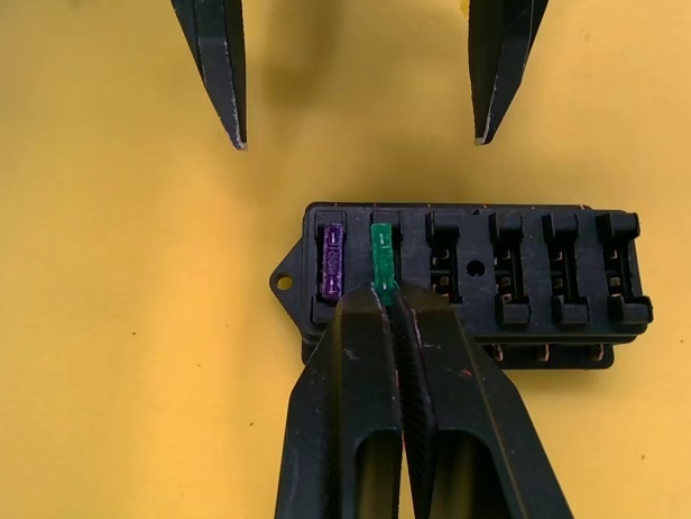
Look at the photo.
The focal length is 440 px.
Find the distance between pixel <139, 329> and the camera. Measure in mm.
134 millimeters.

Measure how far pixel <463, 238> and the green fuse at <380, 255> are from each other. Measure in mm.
24 millimeters.

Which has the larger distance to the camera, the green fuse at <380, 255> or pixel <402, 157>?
Pixel <402, 157>.

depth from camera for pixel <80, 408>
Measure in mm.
128 millimeters.

